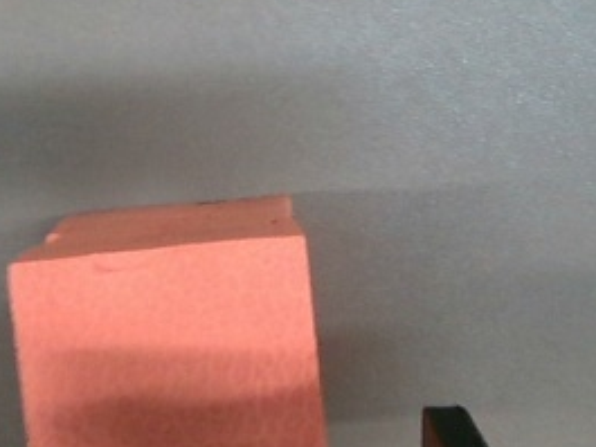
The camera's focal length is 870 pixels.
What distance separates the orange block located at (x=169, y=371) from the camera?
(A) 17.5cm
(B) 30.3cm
(A) 17.5cm
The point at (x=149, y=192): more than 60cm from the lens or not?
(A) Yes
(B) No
(B) No
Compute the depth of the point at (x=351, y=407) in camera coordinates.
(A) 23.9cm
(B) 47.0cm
(A) 23.9cm
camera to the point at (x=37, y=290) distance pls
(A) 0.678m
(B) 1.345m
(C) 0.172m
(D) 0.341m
(C) 0.172m
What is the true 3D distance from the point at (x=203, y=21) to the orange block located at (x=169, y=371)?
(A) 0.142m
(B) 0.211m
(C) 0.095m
(C) 0.095m
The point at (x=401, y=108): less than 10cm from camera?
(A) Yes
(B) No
(B) No
